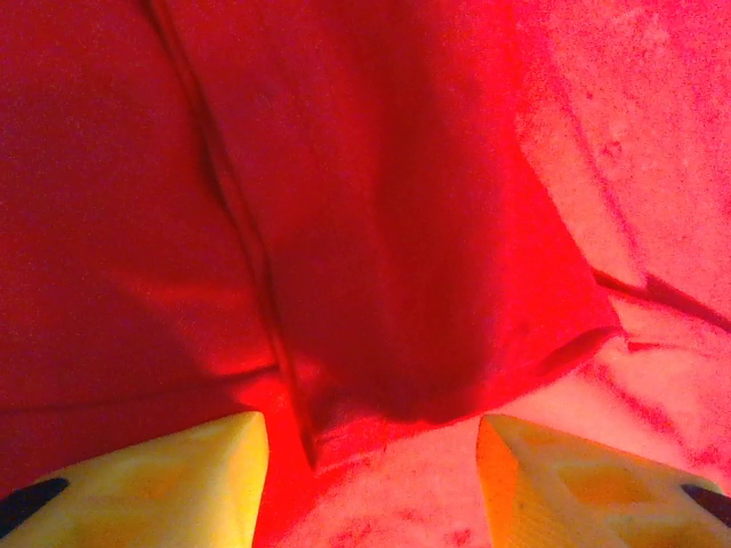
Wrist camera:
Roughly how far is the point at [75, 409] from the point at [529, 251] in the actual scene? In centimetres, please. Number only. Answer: 10.9
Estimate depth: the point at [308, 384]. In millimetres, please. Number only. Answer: 107
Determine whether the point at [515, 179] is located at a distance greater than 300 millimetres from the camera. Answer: no
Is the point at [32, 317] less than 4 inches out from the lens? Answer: yes
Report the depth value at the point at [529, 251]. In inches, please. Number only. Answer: 4.6
